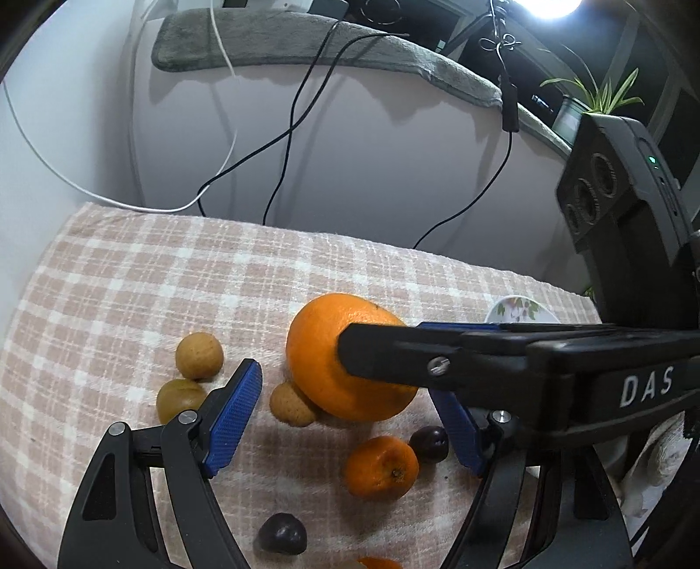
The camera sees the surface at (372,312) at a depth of 4.6 inches.
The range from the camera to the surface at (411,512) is 4.7 inches.
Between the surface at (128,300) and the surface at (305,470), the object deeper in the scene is the surface at (128,300).
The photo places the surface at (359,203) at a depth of 15.3 inches.
